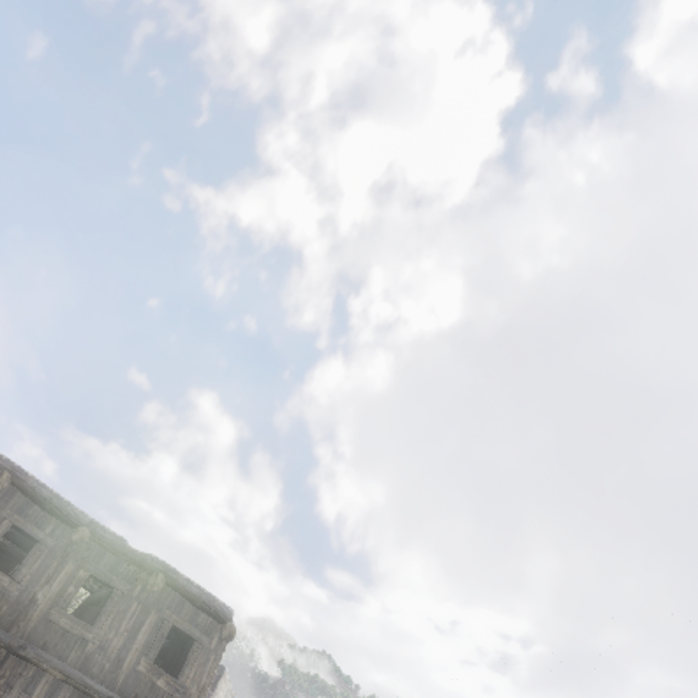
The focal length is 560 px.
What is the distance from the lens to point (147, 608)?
12.8 metres

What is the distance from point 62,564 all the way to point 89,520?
3.74 ft

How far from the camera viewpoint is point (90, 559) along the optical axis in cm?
1249

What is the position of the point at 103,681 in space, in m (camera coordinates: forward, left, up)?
(11.62, 5.46, -7.35)

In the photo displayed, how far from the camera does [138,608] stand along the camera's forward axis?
1268cm

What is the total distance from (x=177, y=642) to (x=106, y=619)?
341 cm

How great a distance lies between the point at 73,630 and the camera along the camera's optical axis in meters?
11.6

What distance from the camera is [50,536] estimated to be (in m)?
12.1

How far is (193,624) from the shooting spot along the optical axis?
13326 millimetres

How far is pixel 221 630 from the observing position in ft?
44.9

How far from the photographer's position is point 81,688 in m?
11.2

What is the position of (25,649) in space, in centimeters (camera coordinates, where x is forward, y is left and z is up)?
(1064, 670, -623)

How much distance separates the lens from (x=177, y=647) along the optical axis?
48.5 ft

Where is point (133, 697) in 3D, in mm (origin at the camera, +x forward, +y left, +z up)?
(11888, 4884, -7807)
